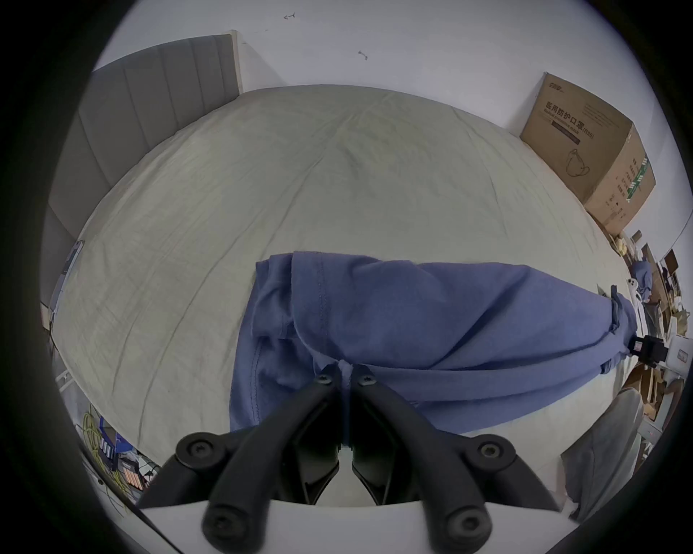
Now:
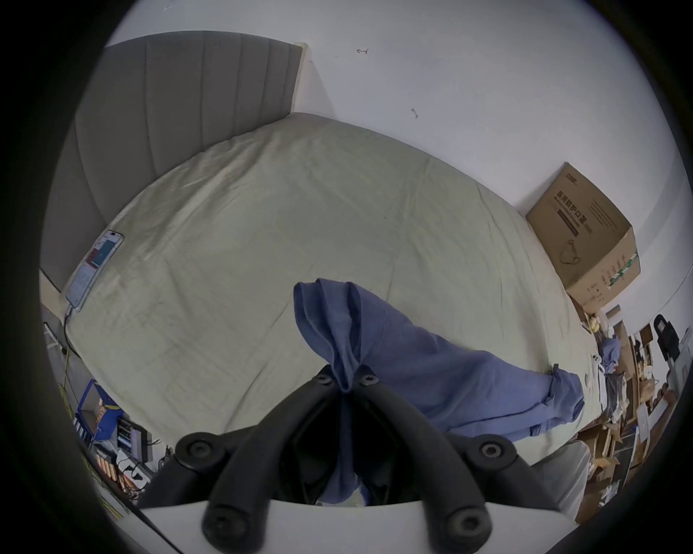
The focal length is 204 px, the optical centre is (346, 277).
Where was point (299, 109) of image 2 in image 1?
[248, 88]
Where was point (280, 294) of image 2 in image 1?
[174, 235]
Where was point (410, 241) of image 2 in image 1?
[344, 149]
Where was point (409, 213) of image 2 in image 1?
[349, 129]
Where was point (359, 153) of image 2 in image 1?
[301, 101]
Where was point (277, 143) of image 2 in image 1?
[215, 120]
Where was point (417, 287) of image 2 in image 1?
[346, 188]
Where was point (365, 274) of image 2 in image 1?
[270, 189]
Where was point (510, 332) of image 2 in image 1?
[520, 237]
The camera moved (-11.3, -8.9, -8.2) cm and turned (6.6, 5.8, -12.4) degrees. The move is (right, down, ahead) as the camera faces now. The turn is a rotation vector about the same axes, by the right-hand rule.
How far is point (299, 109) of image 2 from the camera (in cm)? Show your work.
Same point in image 1: (248, 88)
Lens distortion: too large to triangulate
Estimated depth ≈ 80.1 cm
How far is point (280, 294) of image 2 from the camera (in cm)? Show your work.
Same point in image 1: (174, 235)
Lens distortion: too large to triangulate
Estimated depth ≈ 23.8 cm
